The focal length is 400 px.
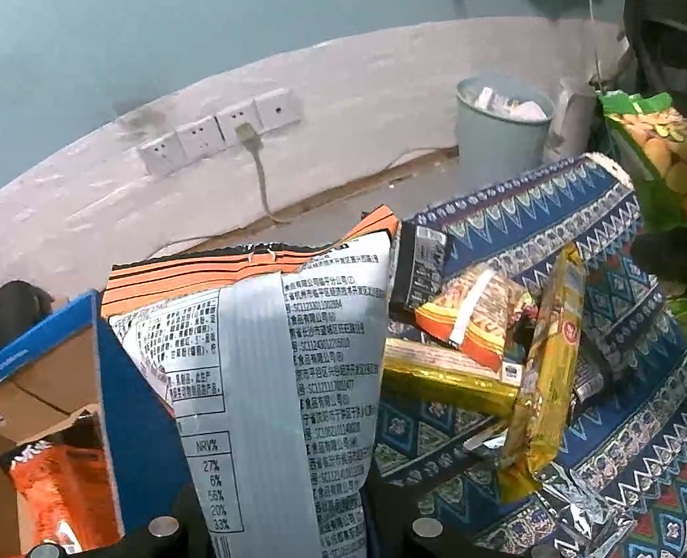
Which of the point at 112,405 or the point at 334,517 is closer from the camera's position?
the point at 334,517

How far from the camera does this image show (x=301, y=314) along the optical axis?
0.084 meters

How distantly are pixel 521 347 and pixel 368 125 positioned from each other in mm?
753

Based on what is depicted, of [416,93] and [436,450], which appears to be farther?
[416,93]

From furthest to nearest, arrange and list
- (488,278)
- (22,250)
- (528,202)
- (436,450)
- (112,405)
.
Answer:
(22,250) → (528,202) → (488,278) → (436,450) → (112,405)

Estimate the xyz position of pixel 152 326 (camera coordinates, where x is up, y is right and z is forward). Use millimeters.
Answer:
(-10, -45, 86)

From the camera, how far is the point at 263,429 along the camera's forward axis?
0.240 feet

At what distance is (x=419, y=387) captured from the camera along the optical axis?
11.63 inches

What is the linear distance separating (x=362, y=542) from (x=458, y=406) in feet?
0.803

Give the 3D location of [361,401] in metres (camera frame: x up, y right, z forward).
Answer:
(-0.027, 0.004, 0.085)

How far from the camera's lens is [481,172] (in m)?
0.923

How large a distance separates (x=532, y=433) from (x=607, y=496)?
11.4cm

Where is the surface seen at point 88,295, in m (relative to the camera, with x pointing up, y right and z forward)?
(-0.005, -0.172, 0.234)

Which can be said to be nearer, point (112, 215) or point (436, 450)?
point (436, 450)

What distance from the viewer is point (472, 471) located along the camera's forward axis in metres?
0.264

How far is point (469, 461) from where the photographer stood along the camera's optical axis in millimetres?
270

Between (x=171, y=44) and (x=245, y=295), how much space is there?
0.749 metres

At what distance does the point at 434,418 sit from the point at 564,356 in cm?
11.3

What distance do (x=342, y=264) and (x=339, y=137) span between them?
2.937 ft

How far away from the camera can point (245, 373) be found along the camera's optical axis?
76mm

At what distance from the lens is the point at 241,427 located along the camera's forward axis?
0.238 feet

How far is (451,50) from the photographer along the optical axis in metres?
0.863

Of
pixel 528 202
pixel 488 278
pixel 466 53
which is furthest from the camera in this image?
pixel 466 53
